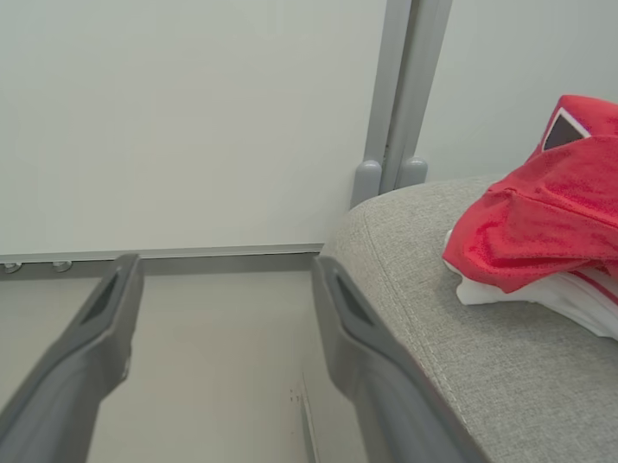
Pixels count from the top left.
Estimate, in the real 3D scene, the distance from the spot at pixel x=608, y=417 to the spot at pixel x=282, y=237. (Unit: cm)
53 cm.
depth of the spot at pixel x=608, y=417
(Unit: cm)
22 cm.
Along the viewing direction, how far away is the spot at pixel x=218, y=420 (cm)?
53 cm.
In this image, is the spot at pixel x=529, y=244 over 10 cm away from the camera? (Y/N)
Y.
